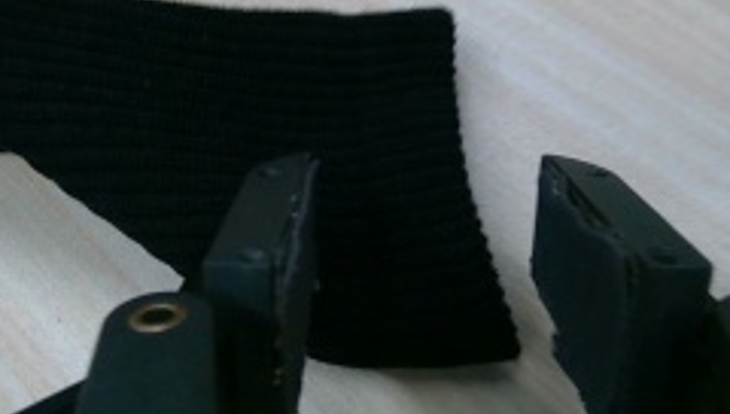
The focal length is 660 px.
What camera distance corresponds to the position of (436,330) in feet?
0.339

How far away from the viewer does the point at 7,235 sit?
0.143 metres

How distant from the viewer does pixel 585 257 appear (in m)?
0.080

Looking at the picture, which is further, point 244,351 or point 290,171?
point 290,171

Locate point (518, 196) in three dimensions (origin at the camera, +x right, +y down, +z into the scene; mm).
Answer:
(29, -2, 126)

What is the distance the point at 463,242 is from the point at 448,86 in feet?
0.129

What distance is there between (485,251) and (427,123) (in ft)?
0.094

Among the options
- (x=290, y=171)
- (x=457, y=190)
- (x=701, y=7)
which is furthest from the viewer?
(x=701, y=7)

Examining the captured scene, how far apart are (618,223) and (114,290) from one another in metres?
0.100

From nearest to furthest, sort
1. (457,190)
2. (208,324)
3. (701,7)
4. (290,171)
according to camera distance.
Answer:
(208,324), (290,171), (457,190), (701,7)

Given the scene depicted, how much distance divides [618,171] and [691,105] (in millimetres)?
21

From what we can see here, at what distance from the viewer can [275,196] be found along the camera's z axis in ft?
0.277

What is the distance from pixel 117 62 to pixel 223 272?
9.5 centimetres

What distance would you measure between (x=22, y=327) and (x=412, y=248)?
0.084 metres

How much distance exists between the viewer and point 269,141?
0.420 feet

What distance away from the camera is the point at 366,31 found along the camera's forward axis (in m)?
0.135

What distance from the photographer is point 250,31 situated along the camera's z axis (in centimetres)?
14.2

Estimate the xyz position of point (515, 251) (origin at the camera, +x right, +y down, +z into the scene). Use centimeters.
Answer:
(2.5, 0.7, 10.9)

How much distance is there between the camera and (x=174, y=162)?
0.125 metres

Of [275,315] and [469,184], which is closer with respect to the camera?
[275,315]

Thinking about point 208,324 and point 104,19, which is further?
point 104,19

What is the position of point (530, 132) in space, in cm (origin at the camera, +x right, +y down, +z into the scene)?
(3.3, -1.5, 13.2)

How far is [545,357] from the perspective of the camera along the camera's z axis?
11.6 centimetres
